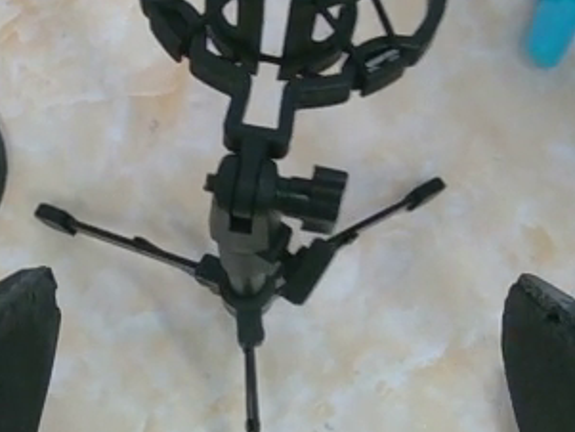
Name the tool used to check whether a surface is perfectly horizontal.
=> A spirit level
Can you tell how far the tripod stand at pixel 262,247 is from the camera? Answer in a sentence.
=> The camera sees the tripod stand at pixel 262,247 at a depth of 9.5 inches.
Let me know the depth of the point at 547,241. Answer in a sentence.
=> The distance between the lens and the point at 547,241 is 16.4 inches.
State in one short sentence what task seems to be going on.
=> The gripper seems to be approaching the black tripod stand, perhaps to grasp it.
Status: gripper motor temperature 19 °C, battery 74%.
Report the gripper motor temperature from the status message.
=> 19 °C
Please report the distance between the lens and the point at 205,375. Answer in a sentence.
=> Seen from the camera, the point at 205,375 lies at a depth of 15.4 inches.
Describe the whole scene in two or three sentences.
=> A black tripod stand with a ring-shaped holder at the top stands on a mottled cream and tan surface. Two dark gripper fingers show at the lower left and right edges. Part of a bright blue object is visible in the upper right corner.
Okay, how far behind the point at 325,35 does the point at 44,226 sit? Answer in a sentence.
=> From the viewpoint, the point at 44,226 is farther than the point at 325,35 by approximately 5.9 inches.
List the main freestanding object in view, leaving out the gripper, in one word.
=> Tripod
